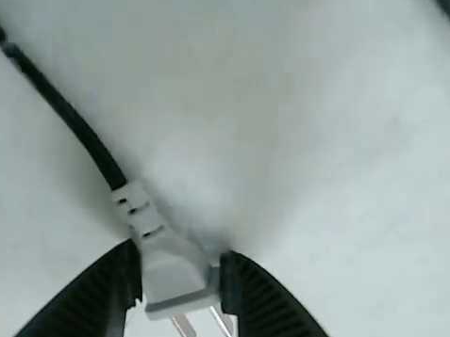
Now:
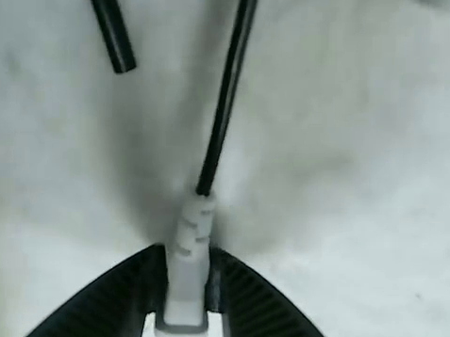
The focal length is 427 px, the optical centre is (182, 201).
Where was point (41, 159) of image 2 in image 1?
out of view
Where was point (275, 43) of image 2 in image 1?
out of view
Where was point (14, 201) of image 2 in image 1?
out of view
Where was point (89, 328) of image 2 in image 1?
on the gripper
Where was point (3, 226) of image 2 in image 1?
out of view
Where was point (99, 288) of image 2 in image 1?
on the gripper
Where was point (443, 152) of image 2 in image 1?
out of view
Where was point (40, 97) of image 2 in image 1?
out of view
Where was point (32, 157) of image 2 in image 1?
out of view
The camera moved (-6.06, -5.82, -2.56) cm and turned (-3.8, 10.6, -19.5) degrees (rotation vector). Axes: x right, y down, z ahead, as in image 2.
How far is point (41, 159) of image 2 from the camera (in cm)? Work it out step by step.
Same point in image 1: out of view, so can't triangulate
Depth by eye ~ 11.7 cm
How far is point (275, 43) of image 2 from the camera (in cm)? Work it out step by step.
Same point in image 1: out of view, so can't triangulate
Depth by eye ~ 9.6 cm
